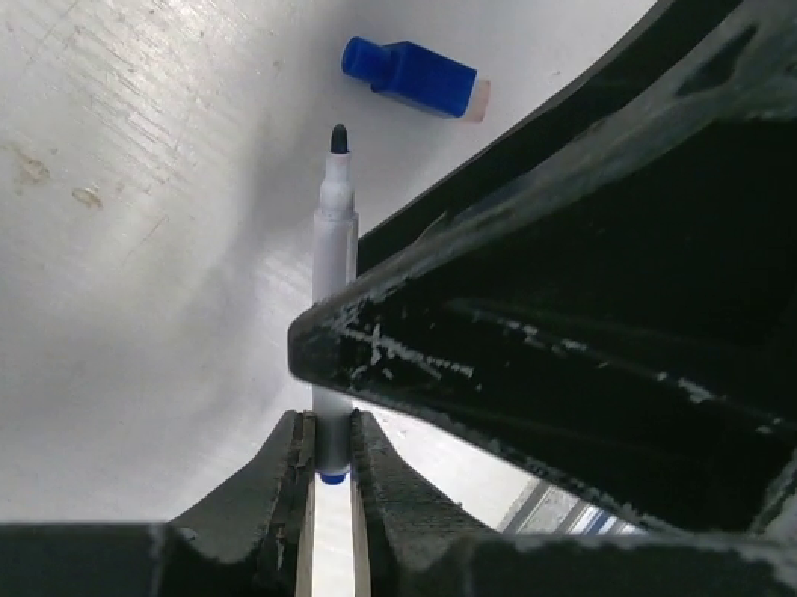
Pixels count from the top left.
The camera is separated from the slim white pen by four inches.
Relative to the camera, the blue cap seen at (366, 61) sits at a depth of six inches.
